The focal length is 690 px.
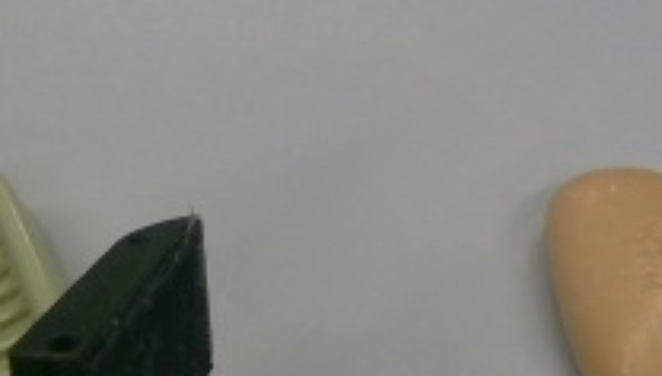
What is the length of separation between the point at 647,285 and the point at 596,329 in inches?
0.79

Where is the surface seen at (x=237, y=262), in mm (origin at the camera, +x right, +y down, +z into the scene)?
(-32, 26, 238)

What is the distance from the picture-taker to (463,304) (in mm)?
221

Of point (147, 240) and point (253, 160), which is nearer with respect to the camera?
point (147, 240)

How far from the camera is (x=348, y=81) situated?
291 millimetres

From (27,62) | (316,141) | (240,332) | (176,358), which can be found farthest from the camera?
(27,62)

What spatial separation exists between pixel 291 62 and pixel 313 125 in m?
0.04

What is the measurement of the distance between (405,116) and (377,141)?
0.058 ft

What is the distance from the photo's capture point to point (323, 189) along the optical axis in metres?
0.26

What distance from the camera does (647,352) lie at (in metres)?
0.18

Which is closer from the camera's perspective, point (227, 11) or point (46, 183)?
point (46, 183)

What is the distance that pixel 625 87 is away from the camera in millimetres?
278

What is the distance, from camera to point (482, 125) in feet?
0.89

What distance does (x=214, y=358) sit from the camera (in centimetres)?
21.6

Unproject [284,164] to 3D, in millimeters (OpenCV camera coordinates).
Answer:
(-17, -9, 265)

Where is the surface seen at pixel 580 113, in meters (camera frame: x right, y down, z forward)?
(0.099, -0.030, 0.271)

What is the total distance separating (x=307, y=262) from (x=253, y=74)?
3.92 inches

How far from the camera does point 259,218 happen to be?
0.816 feet

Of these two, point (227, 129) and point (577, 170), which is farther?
point (227, 129)

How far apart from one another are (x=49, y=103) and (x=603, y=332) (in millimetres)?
233

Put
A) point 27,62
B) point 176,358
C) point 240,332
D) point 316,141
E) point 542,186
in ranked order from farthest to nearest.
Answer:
point 27,62 → point 316,141 → point 542,186 → point 240,332 → point 176,358

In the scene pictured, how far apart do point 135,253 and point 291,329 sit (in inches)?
5.38

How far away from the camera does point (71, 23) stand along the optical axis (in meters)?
0.33
